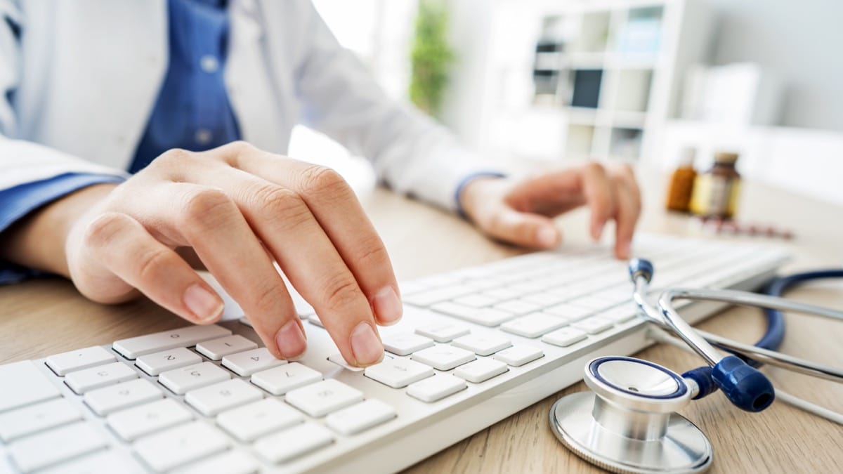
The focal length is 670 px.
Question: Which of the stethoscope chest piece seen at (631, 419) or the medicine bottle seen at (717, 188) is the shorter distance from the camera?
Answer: Going with the stethoscope chest piece.

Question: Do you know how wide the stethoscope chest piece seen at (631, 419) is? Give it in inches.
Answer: The stethoscope chest piece seen at (631, 419): about 1.7 inches.

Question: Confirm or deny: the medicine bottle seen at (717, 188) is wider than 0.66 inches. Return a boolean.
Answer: true

